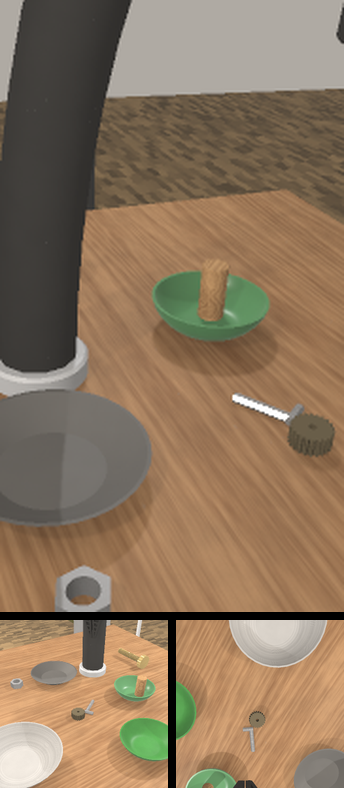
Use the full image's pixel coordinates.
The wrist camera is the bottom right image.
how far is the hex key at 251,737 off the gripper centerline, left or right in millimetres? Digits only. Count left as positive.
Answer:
-15
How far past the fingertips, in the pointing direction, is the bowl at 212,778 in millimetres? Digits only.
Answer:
222
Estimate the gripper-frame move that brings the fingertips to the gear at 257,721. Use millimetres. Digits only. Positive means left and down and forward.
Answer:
-28, -18, +203
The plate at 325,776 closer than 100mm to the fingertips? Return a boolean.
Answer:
false
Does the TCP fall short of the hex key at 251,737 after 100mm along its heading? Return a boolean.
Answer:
true
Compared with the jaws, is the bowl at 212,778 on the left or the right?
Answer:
left
